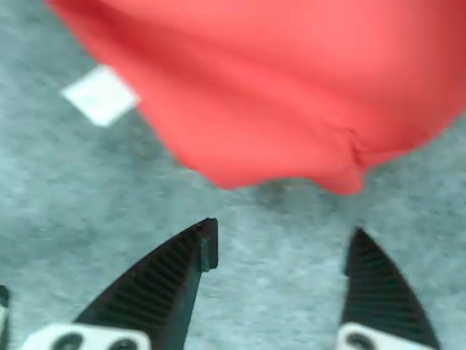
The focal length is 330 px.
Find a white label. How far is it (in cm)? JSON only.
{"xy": [98, 95], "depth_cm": 13.6}
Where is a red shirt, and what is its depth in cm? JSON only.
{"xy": [277, 87], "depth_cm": 13.5}
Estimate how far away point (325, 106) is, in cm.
13.7
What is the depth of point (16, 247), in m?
0.169
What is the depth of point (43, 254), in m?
0.172
